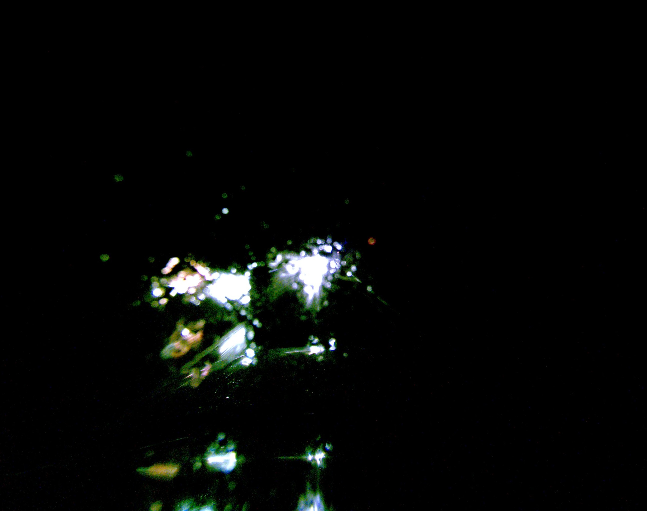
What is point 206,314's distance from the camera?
23.4 ft

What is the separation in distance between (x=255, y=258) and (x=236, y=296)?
2386 millimetres

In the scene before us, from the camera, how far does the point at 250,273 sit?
797cm

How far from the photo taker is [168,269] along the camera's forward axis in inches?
1668

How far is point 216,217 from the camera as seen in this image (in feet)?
177

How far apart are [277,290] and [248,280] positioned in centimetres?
235

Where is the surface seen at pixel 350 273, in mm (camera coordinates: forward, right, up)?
(20280, 1907, -1615)

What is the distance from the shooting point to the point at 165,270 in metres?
39.6

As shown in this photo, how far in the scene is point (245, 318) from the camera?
6006mm

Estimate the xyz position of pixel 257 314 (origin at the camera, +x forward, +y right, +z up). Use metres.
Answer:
(6.74, -1.98, -1.65)

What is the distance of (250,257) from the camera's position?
947 centimetres

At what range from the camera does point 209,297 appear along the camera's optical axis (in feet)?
24.1

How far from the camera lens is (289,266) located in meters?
35.2

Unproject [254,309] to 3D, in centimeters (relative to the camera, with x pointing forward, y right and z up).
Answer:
(672, -203, -152)
